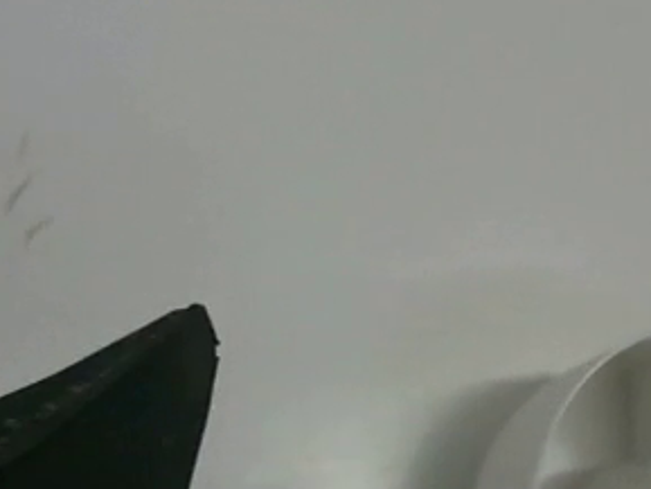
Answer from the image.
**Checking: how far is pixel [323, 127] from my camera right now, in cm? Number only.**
41.3

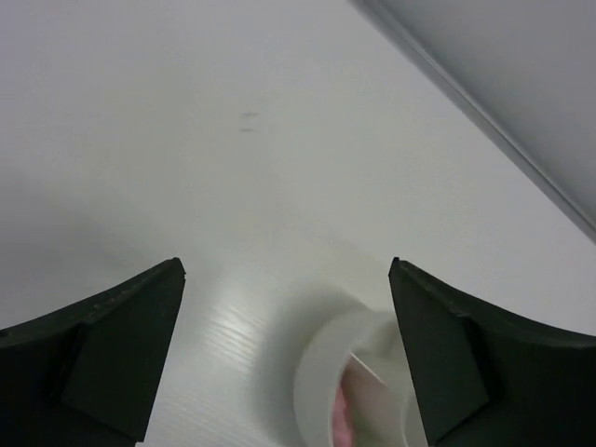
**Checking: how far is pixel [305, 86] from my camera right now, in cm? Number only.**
41.1

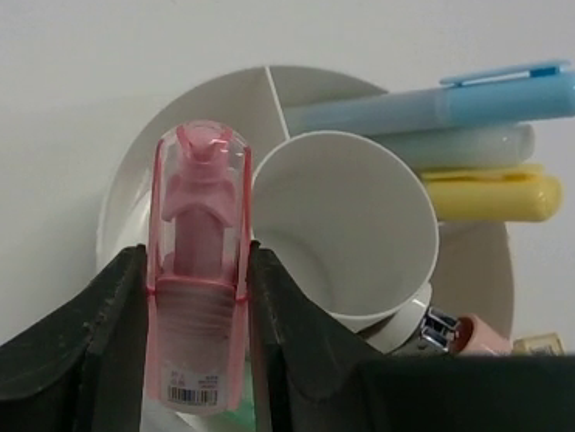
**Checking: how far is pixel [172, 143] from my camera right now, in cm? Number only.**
12.9

